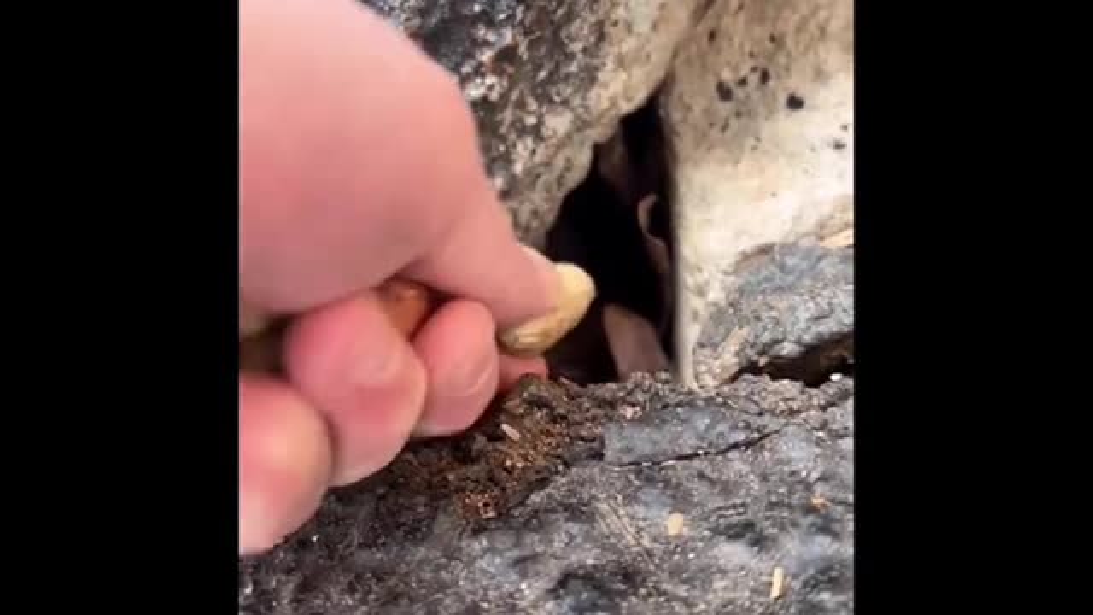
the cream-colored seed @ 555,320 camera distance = 349 millimeters.
